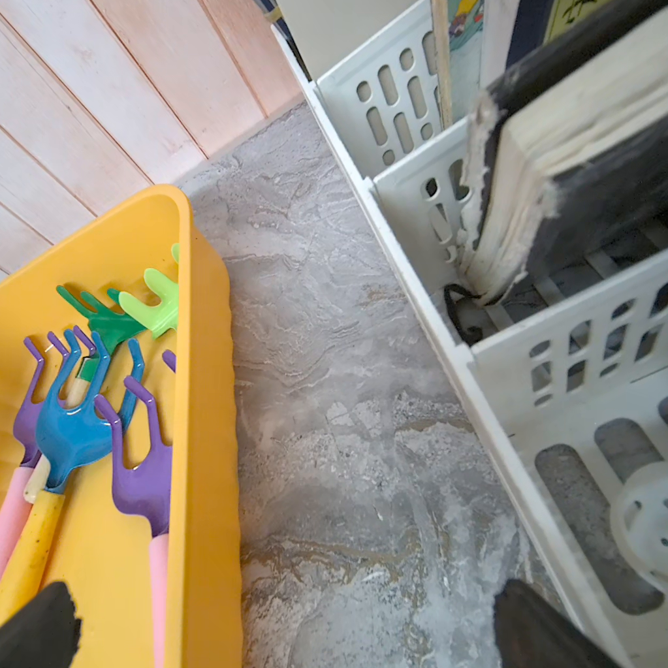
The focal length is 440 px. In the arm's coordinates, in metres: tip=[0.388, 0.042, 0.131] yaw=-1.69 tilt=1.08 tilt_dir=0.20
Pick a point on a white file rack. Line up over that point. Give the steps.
White file rack: pixel (637, 350)
Spot straight below the gripper: (436, 621)
Gap right in the picture ≈ 0.092 m
Gap up in the picture ≈ 0.078 m
Picture right, in the arm's axes = (cos(yaw), sin(yaw)) = (cos(-1.69), sin(-1.69)) = (-0.119, -0.993)
Picture up, in the arm's axes = (-sin(yaw), cos(yaw)) = (0.993, -0.119)
Move = gap right × picture right + gap up × picture up = 0.092 × (-0.119, -0.993) + 0.078 × (0.993, -0.119) = (0.067, -0.101) m
Target = tip + move = (0.388, 0.042) + (0.067, -0.101) = (0.455, -0.059) m
Distance to move = √(0.067² + (-0.101)²) = 0.121 m
Lined up before the move (within 0.02 m)? 0.121 ≥ 0.02, so no
